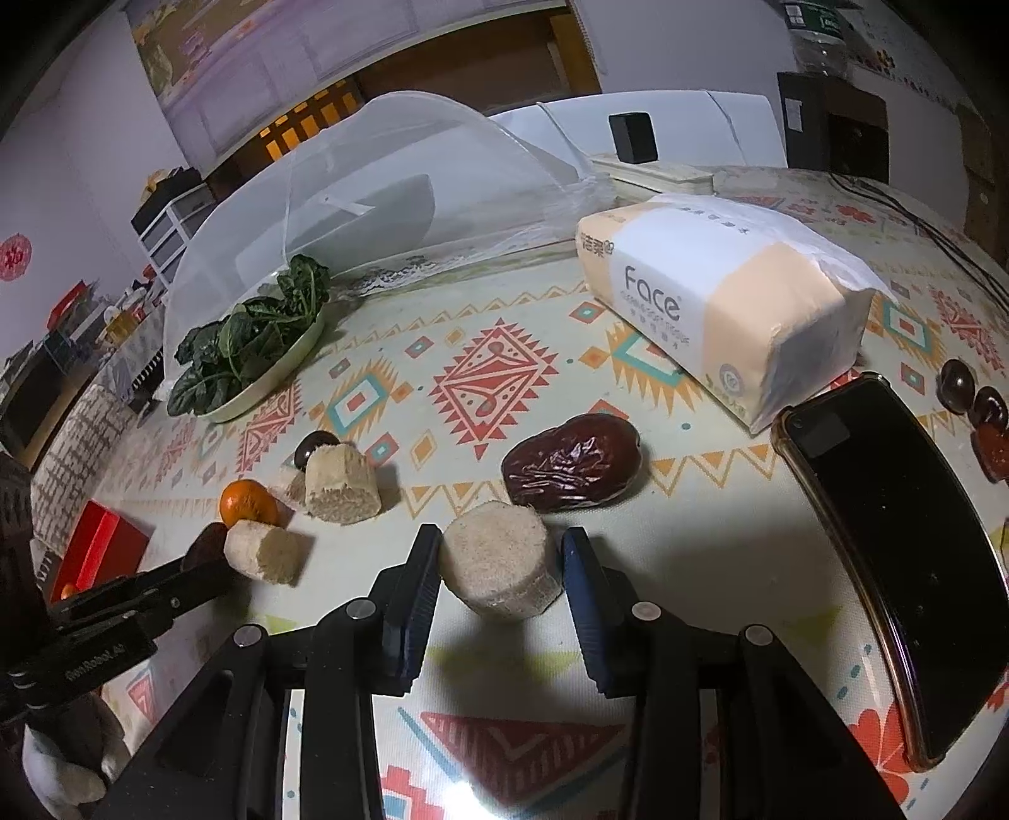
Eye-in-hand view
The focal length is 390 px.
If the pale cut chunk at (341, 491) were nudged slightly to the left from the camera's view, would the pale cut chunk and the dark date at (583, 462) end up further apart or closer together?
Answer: Further apart
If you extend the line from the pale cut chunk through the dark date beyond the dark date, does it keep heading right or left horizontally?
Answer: Right
